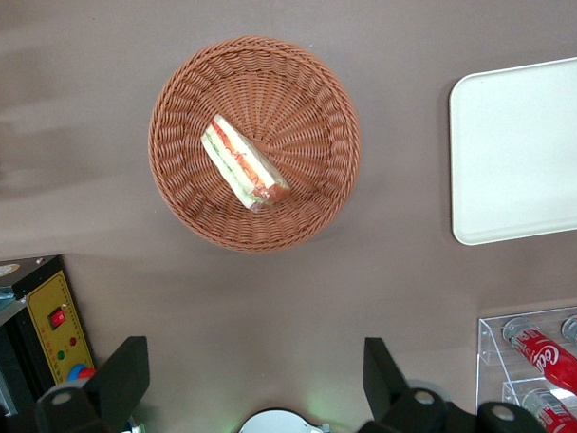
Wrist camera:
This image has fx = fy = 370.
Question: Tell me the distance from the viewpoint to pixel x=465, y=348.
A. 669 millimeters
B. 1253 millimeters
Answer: A. 669 millimeters

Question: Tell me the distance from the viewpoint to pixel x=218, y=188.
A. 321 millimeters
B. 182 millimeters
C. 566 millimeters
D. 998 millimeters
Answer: C. 566 millimeters

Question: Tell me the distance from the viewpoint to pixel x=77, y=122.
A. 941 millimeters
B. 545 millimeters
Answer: B. 545 millimeters

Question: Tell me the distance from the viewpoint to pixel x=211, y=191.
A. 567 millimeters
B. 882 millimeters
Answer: A. 567 millimeters

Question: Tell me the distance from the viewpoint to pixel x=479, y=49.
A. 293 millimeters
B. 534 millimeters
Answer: B. 534 millimeters

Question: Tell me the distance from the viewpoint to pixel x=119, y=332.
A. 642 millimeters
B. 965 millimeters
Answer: A. 642 millimeters

